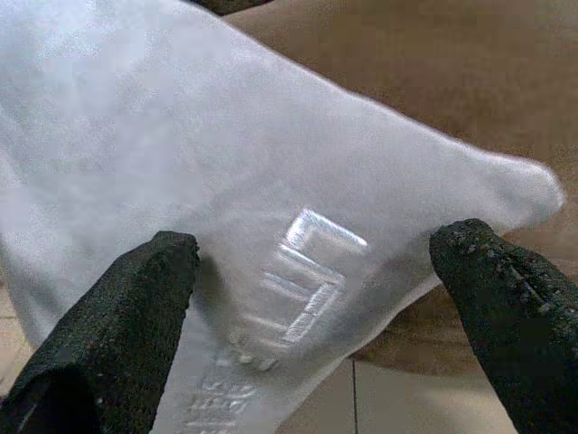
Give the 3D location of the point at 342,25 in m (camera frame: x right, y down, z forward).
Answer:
(0.052, -0.180, 0.352)

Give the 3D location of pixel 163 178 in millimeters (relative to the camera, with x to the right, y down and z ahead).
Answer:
(-38, -10, 111)

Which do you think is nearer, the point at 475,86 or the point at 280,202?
the point at 280,202

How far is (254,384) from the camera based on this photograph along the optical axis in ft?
0.431

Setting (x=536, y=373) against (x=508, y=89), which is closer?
(x=536, y=373)

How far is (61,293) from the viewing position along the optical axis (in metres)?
0.123

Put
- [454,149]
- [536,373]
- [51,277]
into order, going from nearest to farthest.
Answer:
[536,373], [454,149], [51,277]

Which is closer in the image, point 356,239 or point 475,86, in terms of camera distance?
point 356,239

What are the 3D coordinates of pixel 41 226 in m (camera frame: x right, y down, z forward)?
(-0.081, 0.005, 0.120)

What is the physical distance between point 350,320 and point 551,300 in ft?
0.211

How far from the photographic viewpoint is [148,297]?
0.073m

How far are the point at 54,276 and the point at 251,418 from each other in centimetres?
9.0

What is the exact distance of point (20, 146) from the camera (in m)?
0.116

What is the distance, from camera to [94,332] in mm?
60

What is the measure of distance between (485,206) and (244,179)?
70 mm

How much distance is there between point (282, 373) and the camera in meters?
0.128

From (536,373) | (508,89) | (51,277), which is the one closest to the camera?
(536,373)

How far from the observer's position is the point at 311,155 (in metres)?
0.105

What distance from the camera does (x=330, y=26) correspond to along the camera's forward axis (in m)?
0.355

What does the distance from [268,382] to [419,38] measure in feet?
1.004

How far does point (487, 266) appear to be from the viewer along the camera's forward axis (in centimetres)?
7.8

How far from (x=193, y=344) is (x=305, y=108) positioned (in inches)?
3.24

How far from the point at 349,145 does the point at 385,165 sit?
0.012 m
